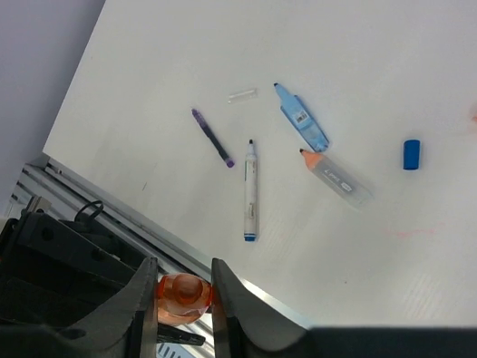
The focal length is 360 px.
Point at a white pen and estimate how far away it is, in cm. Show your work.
Location: (250, 224)
Edge pixels: (250, 241), (251, 140)
Size in the image = √((251 - 250)² + (241 - 140)²) = 101 px
True size ≈ 13.8 cm
Depth = focal length · true size / size in the image = 360 · 13.8 / 101 = 49.2 cm
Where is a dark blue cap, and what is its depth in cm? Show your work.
Location: (411, 147)
Edge pixels: (411, 170), (412, 140)
Size in the image = √((412 - 411)² + (170 - 140)²) = 30 px
True size ≈ 3.3 cm
Depth = focal length · true size / size in the image = 360 · 3.3 / 30 = 39.6 cm
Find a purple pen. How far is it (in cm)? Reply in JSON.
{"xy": [196, 112], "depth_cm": 53.5}
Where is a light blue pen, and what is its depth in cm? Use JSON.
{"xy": [292, 106], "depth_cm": 45.4}
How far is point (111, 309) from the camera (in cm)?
9.1
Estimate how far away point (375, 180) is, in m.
0.405
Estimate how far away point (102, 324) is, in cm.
8.1
